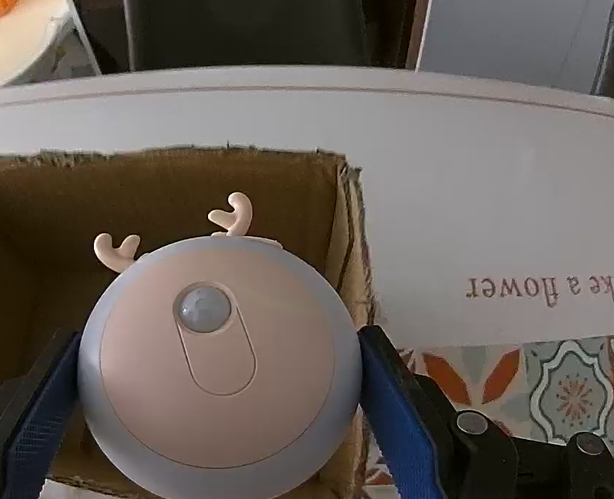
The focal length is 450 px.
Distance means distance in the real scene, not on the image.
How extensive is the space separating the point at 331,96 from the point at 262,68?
0.08 meters

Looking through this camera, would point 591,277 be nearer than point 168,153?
No

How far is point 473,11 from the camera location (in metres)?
0.80

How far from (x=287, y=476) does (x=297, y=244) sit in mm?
167

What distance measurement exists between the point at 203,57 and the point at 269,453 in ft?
2.38

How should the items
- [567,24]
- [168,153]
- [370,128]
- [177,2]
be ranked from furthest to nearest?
[567,24], [177,2], [370,128], [168,153]

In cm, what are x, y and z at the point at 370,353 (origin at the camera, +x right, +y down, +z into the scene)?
(1.6, 2.5, 10.4)

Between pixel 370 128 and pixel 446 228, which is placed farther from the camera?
pixel 370 128

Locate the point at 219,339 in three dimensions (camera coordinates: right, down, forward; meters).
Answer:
(-0.018, 0.020, 0.094)

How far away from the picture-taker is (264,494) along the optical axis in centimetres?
8.6

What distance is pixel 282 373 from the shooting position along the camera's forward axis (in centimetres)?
9.2

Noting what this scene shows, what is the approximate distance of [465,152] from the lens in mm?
402

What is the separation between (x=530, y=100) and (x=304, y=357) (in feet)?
1.56

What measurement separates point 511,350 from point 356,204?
212 millimetres

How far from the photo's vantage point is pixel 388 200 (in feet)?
1.22

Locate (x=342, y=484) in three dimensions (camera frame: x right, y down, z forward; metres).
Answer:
(0.016, 0.084, 0.145)

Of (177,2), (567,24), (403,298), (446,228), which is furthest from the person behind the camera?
(567,24)

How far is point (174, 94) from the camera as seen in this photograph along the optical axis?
42.9 cm

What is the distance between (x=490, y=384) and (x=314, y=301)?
0.25 metres

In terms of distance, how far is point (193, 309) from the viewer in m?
0.10

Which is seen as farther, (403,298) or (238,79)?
(238,79)

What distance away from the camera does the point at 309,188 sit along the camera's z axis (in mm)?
203

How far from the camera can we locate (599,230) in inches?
14.44
